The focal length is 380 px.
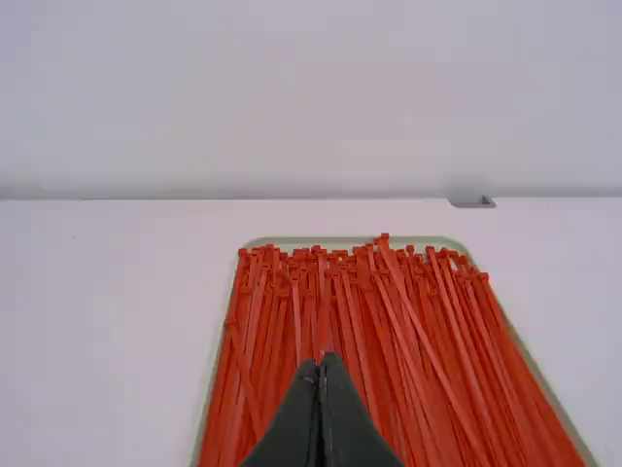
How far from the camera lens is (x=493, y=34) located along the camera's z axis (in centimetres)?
48.2

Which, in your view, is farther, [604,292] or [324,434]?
[604,292]

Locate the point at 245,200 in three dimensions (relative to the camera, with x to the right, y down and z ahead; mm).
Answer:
(-109, -53, 558)

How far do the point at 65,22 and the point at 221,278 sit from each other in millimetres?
367

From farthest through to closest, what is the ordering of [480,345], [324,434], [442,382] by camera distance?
[480,345]
[442,382]
[324,434]

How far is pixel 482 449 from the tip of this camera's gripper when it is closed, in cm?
22.4

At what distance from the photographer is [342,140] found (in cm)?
54.9

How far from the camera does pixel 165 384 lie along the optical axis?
11.72 inches

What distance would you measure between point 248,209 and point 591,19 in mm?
508

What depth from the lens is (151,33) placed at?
0.464m

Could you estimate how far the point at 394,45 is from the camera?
485mm

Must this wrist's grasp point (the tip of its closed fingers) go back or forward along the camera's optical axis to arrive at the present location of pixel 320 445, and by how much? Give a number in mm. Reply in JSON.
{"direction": "back", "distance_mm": 23}

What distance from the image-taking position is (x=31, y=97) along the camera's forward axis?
49.6cm

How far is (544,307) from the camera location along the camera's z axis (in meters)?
0.379

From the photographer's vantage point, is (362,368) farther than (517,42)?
No

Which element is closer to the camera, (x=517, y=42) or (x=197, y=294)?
(x=197, y=294)

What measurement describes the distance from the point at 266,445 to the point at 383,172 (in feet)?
1.794

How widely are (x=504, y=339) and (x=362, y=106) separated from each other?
347mm

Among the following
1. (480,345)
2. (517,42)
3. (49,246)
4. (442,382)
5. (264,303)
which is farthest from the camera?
(517,42)

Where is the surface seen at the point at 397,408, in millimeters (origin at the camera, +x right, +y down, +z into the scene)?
(58, 127, 281)

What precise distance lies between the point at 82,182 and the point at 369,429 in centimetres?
62.9

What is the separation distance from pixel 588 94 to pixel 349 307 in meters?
0.471

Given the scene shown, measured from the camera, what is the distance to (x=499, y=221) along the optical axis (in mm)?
520

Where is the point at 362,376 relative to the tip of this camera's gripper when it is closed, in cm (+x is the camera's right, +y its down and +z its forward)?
(3.4, 7.6, 20.6)

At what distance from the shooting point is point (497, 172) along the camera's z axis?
58.5 centimetres

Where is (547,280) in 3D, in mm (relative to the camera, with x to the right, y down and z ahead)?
(251, 48, 414)

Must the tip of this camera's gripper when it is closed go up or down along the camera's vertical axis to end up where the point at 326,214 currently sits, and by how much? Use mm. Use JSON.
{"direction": "up", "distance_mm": 66}
